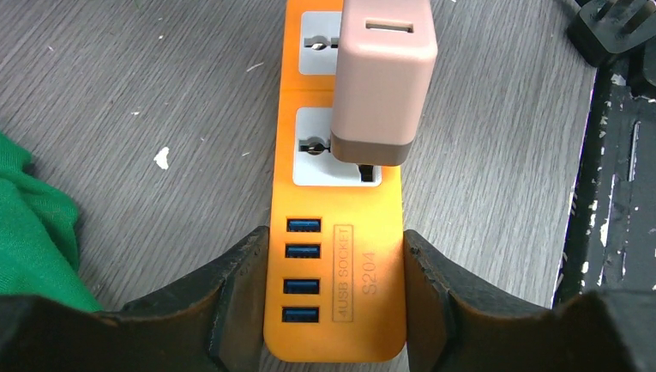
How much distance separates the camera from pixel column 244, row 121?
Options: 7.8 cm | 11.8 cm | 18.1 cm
18.1 cm
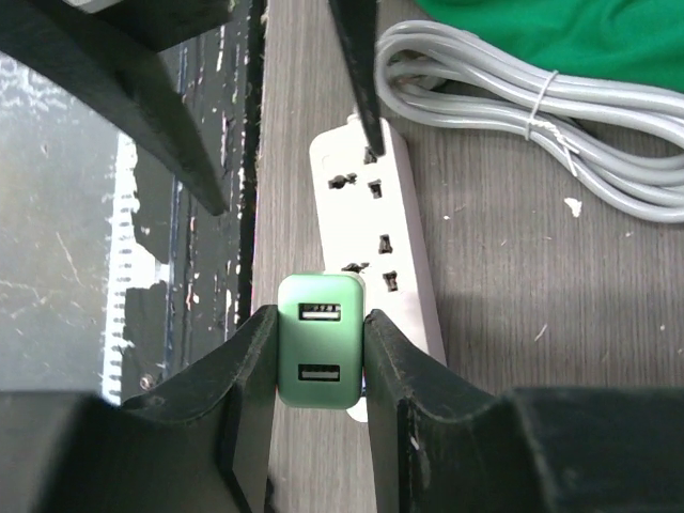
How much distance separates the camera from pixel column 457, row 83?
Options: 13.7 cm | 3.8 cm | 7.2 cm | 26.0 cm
26.0 cm
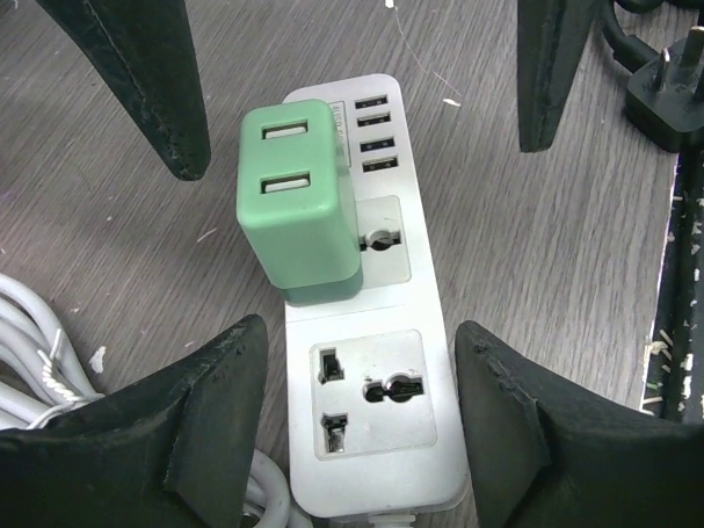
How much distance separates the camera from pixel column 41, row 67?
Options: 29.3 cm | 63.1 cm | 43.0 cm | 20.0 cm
29.3 cm
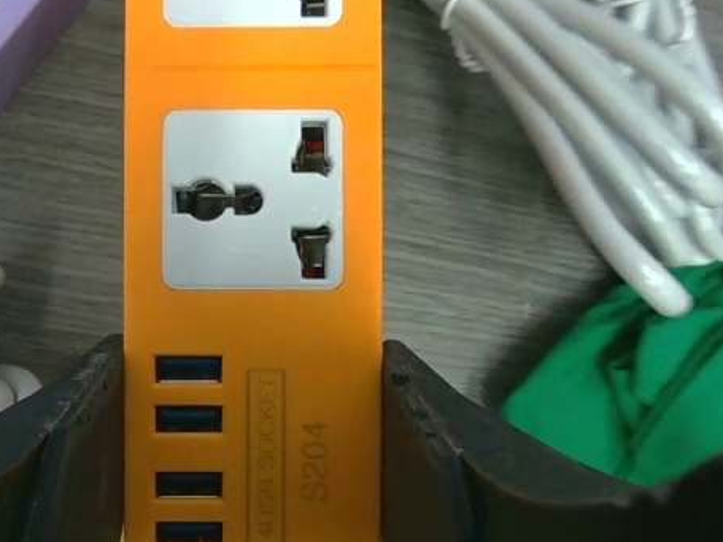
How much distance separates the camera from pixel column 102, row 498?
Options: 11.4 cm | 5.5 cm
11.4 cm
